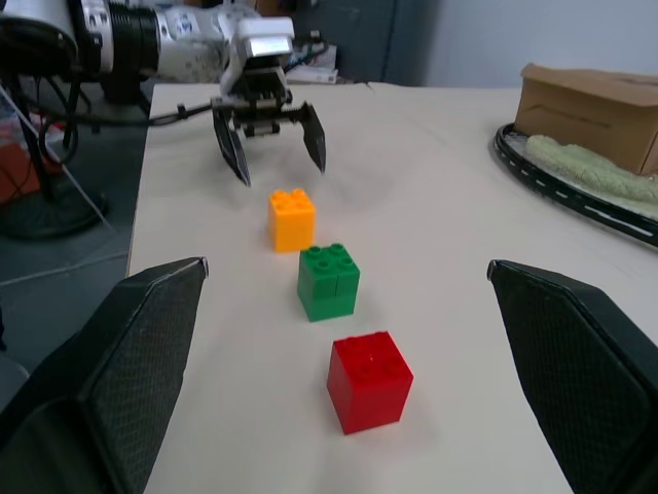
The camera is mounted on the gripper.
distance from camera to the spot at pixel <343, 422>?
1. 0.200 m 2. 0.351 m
1. 0.200 m
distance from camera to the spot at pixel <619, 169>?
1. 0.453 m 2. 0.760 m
1. 0.453 m
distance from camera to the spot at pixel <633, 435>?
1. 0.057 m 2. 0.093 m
1. 0.057 m
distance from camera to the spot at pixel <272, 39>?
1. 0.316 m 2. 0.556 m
1. 0.316 m
